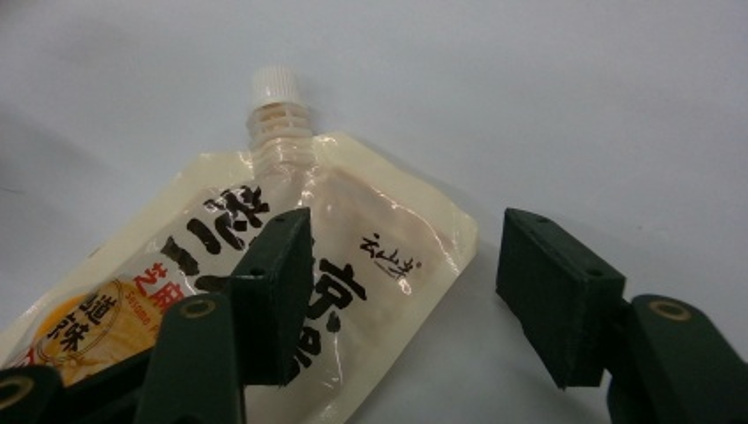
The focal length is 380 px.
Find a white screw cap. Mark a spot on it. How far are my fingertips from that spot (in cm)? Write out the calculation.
Where the fingertips would meet: pixel (403, 234), depth: about 11.2 cm
White screw cap: pixel (274, 87), depth: about 14.9 cm
Forward = object depth - fingertip depth = 14.9 - 11.2 = 3.7 cm
Right of the fingertips: about -4.7 cm
Down from the fingertips: about -5.5 cm
Straight-line distance = sqrt(forward^2 + right^2 + down^2) = sqrt(3.7^2 + (-4.7)^2 + (-5.5)^2) = 8.1 cm
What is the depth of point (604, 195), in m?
0.123
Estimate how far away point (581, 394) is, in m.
0.102
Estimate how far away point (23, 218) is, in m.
0.144
